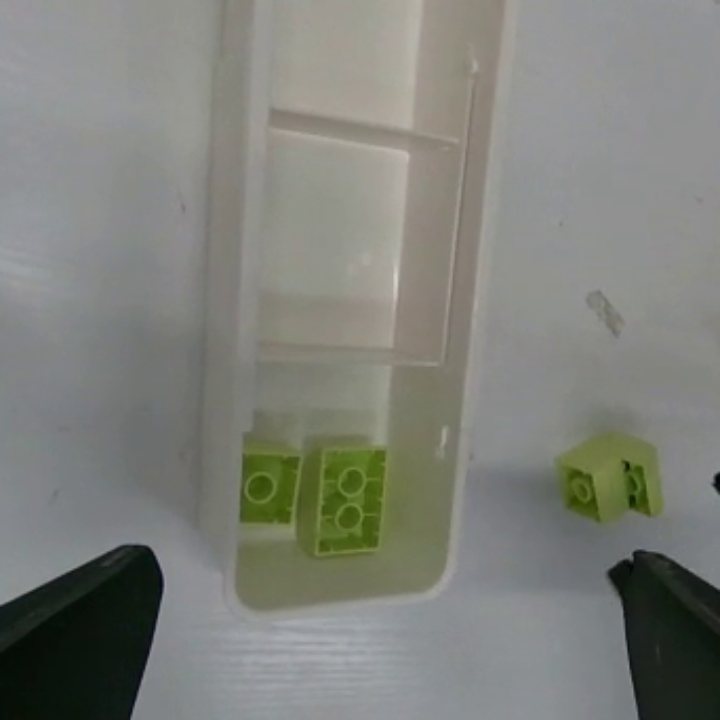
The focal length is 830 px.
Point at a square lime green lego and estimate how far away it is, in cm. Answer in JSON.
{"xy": [272, 466], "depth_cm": 33.6}
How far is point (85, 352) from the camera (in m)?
0.312
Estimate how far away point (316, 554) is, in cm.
35.3
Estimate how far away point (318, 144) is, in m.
0.331
